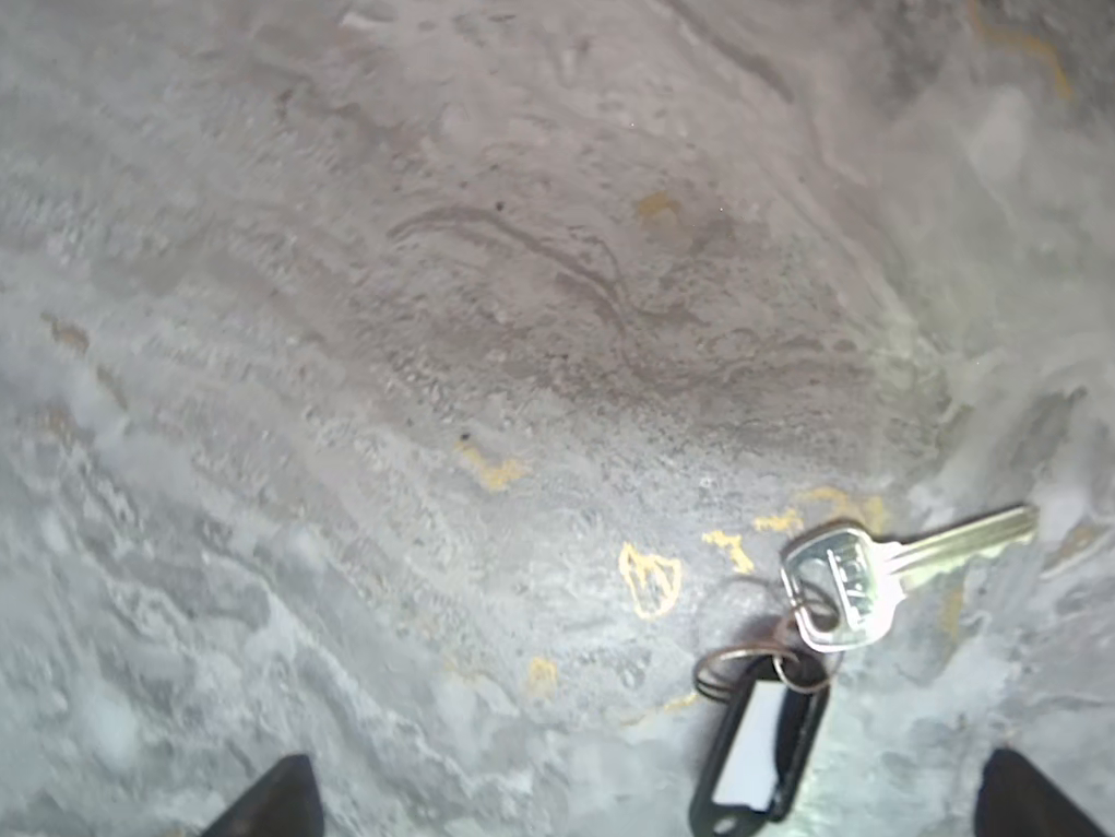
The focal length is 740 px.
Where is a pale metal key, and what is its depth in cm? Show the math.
Pixel: (867, 570)
Edges: (790, 603), (1036, 528)
Size in pixels = √((1036 − 790)² + (603 − 528)²) = 257 px
Physical size ≈ 5.3 cm
Distance from the camera = focal length × physical size ÷ size in pixels = 740 × 5.3 ÷ 257 = 15.3 cm
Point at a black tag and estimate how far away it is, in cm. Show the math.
Pixel: (758, 757)
Edges: (713, 743), (801, 776)
Size in pixels = √((801 − 713)² + (776 − 743)²) = 94 px
Physical size ≈ 2.1 cm
Distance from the camera = focal length × physical size ÷ size in pixels = 740 × 2.1 ÷ 94 = 16.5 cm
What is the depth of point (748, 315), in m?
0.149
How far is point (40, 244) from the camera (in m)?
0.159
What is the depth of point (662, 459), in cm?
15.7
